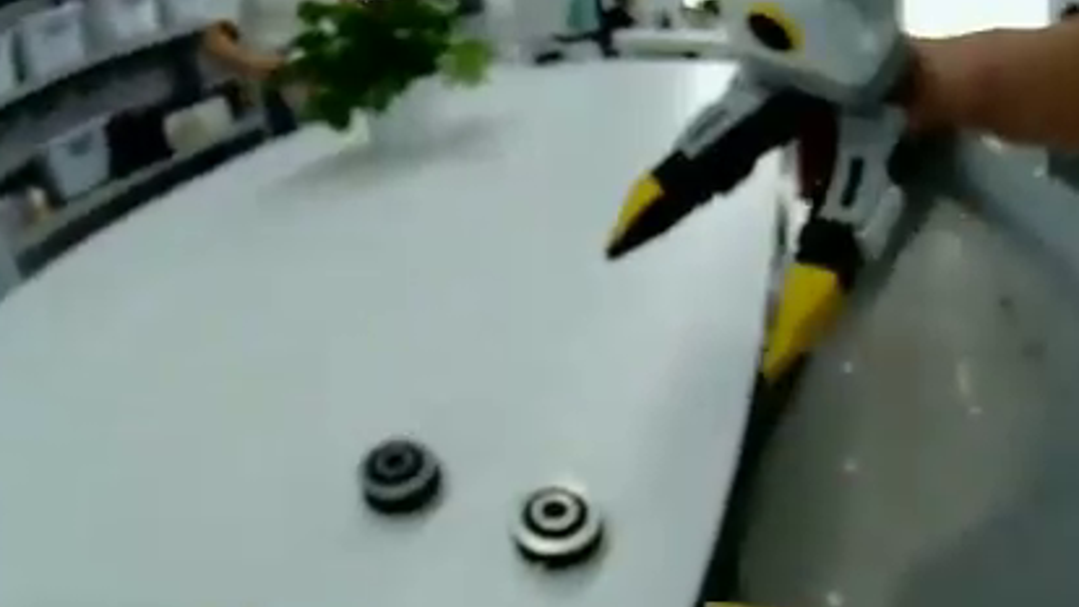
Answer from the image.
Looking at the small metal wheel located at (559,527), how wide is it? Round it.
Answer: My estimate is 4 cm.
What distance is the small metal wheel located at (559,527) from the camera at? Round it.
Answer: 24 cm from the camera.
